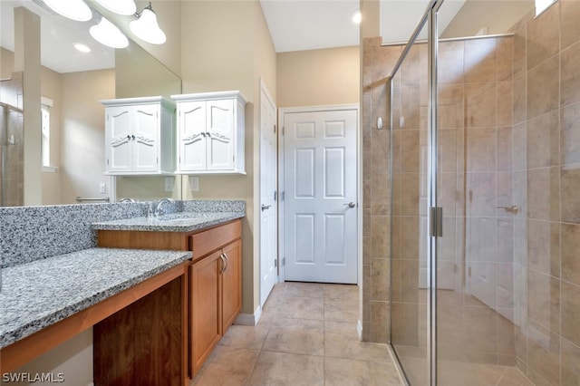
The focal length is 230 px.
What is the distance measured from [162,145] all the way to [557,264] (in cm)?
248

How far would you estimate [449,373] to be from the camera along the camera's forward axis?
113 cm

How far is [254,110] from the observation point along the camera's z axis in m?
2.04

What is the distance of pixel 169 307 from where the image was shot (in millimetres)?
1204

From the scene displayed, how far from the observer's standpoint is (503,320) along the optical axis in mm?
1231

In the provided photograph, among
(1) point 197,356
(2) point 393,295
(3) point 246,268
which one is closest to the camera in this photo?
(1) point 197,356

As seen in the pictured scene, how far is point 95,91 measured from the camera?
130cm

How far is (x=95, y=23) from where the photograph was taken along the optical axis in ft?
4.37

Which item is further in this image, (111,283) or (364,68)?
(364,68)

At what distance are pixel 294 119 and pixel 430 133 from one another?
74.2 inches

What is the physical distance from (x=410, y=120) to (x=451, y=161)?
1.25 feet

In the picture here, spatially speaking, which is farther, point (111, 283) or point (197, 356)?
point (197, 356)

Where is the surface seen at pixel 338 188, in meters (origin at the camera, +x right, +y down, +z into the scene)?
(0.58, -0.06, 2.83)

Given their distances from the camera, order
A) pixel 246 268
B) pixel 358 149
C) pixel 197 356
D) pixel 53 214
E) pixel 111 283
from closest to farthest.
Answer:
pixel 111 283
pixel 53 214
pixel 197 356
pixel 246 268
pixel 358 149

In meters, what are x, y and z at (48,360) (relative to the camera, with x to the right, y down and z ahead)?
(-1.08, 0.74, 1.05)

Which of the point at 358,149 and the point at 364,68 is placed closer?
the point at 364,68

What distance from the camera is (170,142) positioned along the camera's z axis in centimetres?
202

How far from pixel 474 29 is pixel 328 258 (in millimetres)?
2388

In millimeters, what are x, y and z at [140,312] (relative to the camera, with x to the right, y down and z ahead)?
(-759, 607, 1196)

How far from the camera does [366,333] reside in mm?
1744

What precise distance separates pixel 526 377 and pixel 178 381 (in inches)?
66.4

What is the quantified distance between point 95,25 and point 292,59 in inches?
82.5

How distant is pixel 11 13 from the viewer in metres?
0.94
